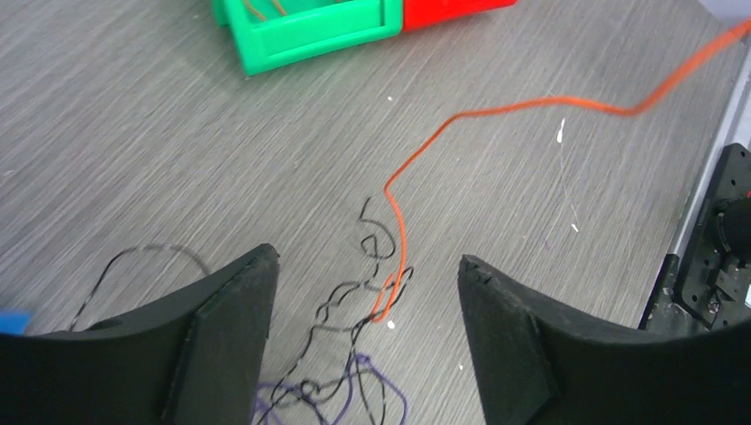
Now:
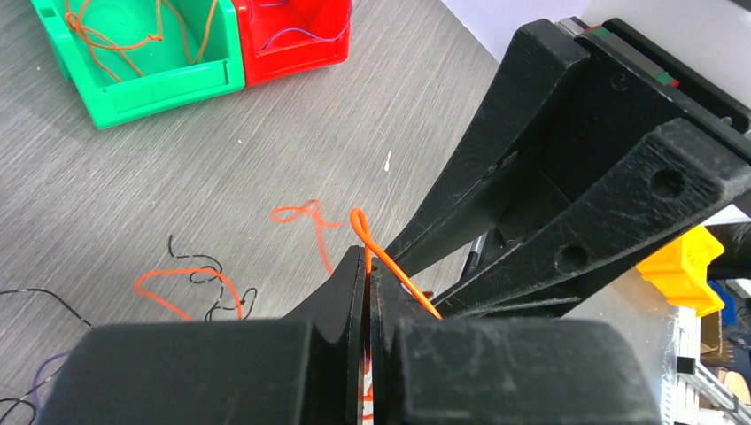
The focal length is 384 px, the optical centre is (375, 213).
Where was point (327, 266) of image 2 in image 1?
[486, 256]
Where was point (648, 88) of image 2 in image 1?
moved
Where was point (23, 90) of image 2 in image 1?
[181, 39]
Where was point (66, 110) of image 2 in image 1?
[217, 59]
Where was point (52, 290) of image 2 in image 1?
[193, 251]
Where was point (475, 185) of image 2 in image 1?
moved
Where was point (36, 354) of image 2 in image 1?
hidden
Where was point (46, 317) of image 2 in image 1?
[187, 279]
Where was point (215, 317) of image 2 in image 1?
[356, 301]
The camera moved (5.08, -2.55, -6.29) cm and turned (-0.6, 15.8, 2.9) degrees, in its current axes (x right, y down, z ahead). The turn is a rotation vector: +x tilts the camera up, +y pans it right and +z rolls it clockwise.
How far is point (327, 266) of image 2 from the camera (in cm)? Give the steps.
Match in image 1: (486, 256)
Lens distortion: small
With the camera's turn undone = (486, 256) rotated by (0.6, -15.8, -2.9) degrees = (379, 247)
Shift in x = 379 − 327 = 52 px
Pixels from centre = 379 − 375 = 4 px
Depth = (focal length × move right − pixels from centre × move ahead) ÷ shift = (384 × 5.08 − 4 × (-6.29)) ÷ 52 = (1950.72 − (-25.16)) ÷ 52 = 1975.88 ÷ 52 = 38.0 cm
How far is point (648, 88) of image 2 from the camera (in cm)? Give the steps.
Match in image 1: it moved, so can't triangulate
Depth by eye ≈ 10.2 cm
